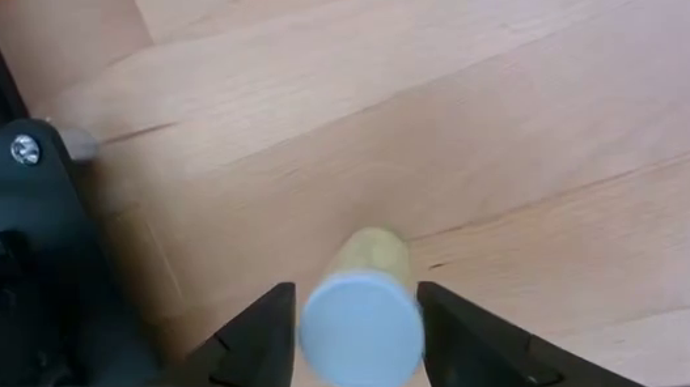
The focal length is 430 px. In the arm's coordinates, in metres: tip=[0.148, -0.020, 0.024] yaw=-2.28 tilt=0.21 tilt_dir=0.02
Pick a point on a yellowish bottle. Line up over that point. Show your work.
Yellowish bottle: pixel (364, 317)
Where the gripper would land: (353, 304)
Error right in the picture ≈ 0.003 m
Error up in the picture ≈ 0.006 m (measured parallel to the ground, though from here the point appears below the landing spot)
Picture right, in the arm's axes = (cos(yaw), sin(yaw)) = (cos(-2.28), sin(-2.28)) = (-0.651, -0.759)
Picture up, in the arm's axes = (-sin(yaw), cos(yaw)) = (0.759, -0.651)
Move = error right * picture right + error up * picture up = 0.003 * (-0.651, -0.759) + 0.006 * (0.759, -0.651) = (0.003, -0.006) m
New position = tip + move = (0.148, -0.020) + (0.003, -0.006) = (0.151, -0.026) m
Length of the move = sqrt(0.003^2 + (-0.006)^2) = 0.007 m
Lined up before moving (within 0.02 m)? 0.007 < 0.02, so yes
